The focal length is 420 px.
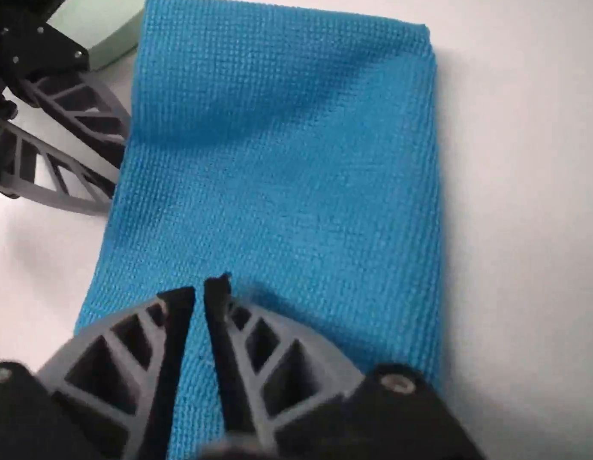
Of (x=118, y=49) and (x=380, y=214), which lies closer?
(x=380, y=214)

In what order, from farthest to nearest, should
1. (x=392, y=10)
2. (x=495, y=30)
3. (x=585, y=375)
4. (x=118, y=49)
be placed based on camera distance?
(x=118, y=49) > (x=392, y=10) > (x=495, y=30) > (x=585, y=375)

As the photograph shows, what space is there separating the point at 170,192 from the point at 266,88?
0.051 metres

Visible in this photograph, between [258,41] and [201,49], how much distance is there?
0.064 ft

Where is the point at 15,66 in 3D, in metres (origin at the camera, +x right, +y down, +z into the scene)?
(-0.104, -0.061, 0.132)

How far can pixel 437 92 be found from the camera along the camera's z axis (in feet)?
0.512

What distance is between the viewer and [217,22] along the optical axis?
13.2 cm

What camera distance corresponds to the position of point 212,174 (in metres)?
0.147

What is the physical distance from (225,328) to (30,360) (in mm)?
118

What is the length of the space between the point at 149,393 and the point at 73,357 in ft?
0.058

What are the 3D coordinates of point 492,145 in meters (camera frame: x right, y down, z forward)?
(0.064, -0.027, 0.141)

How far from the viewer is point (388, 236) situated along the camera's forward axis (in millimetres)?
124

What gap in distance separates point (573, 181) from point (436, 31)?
0.081 meters

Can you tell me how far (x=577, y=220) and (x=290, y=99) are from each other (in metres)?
0.094

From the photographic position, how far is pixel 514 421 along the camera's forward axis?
10.7cm

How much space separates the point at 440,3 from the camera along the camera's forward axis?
17.4 centimetres

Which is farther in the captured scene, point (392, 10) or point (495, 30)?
point (392, 10)

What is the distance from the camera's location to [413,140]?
13.4 cm

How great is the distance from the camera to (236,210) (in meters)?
0.141

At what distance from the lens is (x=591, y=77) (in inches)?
5.46

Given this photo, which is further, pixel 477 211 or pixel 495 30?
pixel 495 30

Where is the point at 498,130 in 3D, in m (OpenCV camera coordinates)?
(0.067, -0.032, 0.142)

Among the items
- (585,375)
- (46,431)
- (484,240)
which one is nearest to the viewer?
(46,431)
